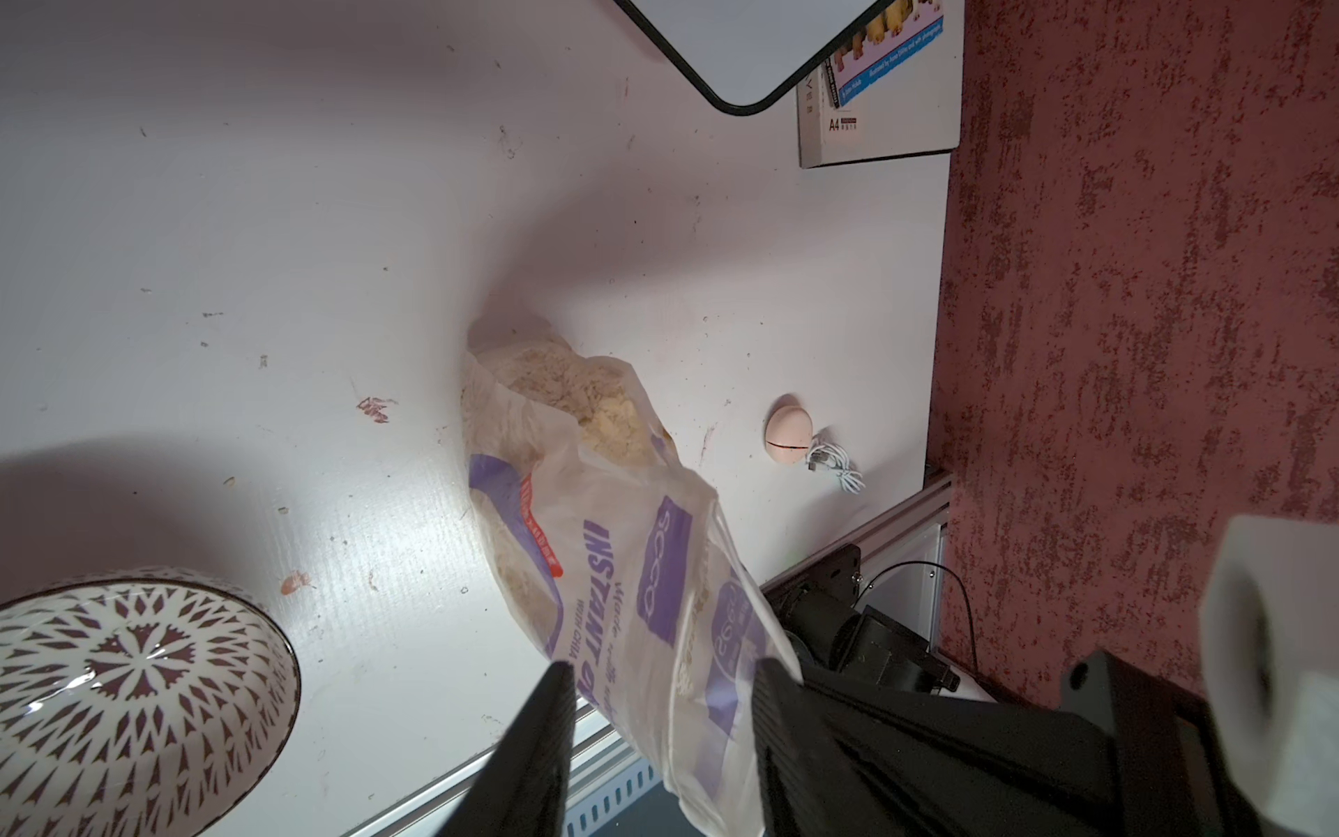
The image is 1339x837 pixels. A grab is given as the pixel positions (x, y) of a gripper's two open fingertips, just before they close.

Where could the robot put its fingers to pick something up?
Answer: [[779, 471], [792, 395]]

